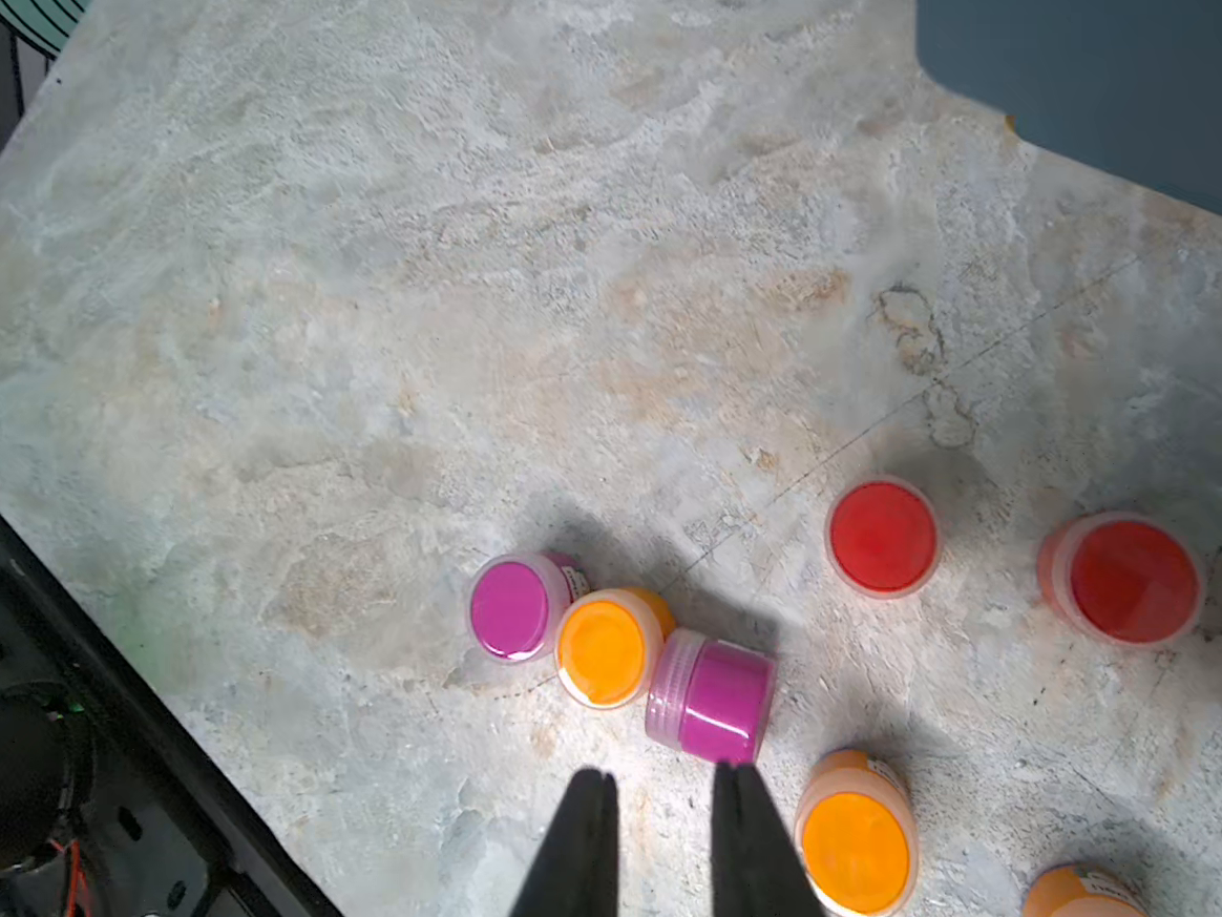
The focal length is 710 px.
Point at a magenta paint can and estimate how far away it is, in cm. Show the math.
Position in the image: (525, 590)
Opposite edges: (480, 570), (556, 625)
Size in the image = sqrt((556 - 480)**2 + (625 - 570)**2) = 94 px
Physical size ~ 3.1 cm
Distance = focal length * physical size / size in the image = 710 * 3.1 / 94 = 23.4 cm
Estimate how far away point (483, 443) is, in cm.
28.2
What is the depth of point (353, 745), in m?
0.277
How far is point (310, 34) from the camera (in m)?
0.348
